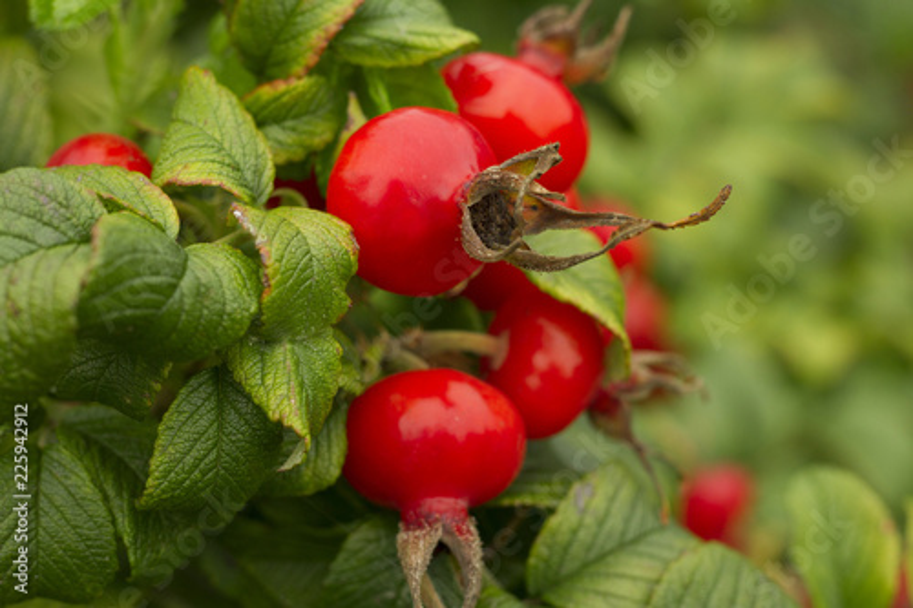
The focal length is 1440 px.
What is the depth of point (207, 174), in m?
0.20
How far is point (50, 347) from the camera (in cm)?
17.3
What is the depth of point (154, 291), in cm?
17.6
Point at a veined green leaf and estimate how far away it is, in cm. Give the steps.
Position in the image: (165, 291)
Edge pixels: (90, 274), (256, 311)
Size in the image = √((256 − 90)² + (311 − 274)²) = 170 px
Physical size ≈ 2.1 cm
Depth = focal length × physical size / size in the image = 1440 × 2.1 / 170 = 17.8 cm
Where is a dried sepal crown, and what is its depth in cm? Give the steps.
Position in the image: (539, 212)
Edge pixels: (462, 212), (714, 214)
Size in the image = √((714 − 462)² + (214 − 212)²) = 252 px
Physical size ≈ 3.5 cm
Depth = focal length × physical size / size in the image = 1440 × 3.5 / 252 = 20.0 cm
